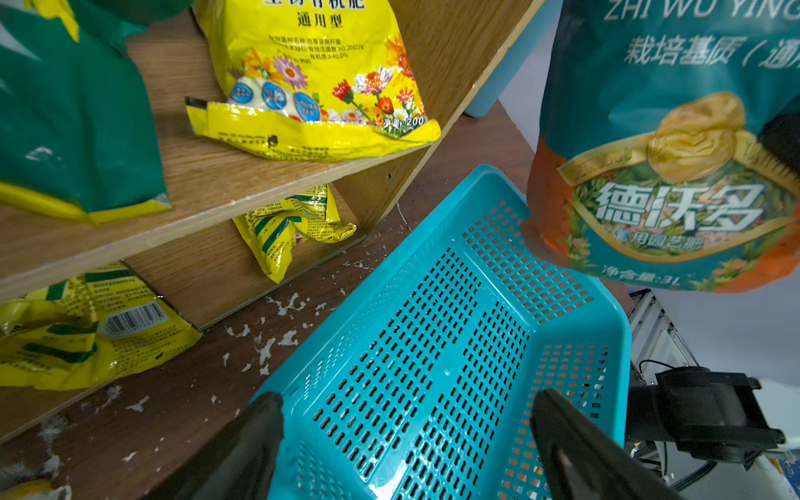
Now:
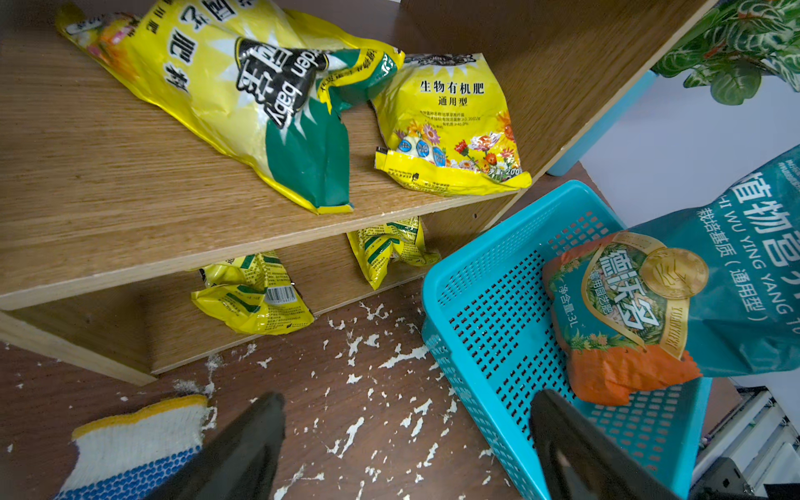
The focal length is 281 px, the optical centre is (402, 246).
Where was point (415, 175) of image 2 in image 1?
[272, 139]
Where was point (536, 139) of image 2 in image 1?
[444, 75]
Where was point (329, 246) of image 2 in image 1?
[210, 237]
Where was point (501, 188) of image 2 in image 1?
[403, 145]
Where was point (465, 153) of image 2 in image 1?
[349, 99]
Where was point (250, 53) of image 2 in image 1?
out of view
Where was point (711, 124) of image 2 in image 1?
hidden
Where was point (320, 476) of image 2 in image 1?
out of view
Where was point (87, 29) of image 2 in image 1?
out of view
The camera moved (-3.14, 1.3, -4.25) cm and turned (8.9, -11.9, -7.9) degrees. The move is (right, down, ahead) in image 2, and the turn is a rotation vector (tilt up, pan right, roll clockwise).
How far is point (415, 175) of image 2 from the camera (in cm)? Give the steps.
In image 1: (272, 139)
Lens distortion: small
Without the rotation = (272, 139) rotated by (-8.9, 11.9, 7.9) degrees = (353, 181)
Disparity in x = 353 − 415 = -62 px
Pixels from centre = 353 − 402 = -49 px
Depth = (focal length × move right − pixels from centre × move ahead) ÷ disparity = (281 × (-3.14) − (-49) × (-4.25)) ÷ (-62) = (-882.34 − 208.25) ÷ (-62) = -1090.59 ÷ (-62) = 17.6 cm
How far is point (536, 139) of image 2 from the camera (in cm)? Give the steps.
In image 1: (444, 75)
Lens distortion: small, but non-square pixels can throw off triangulation
Estimated depth ≈ 22.7 cm
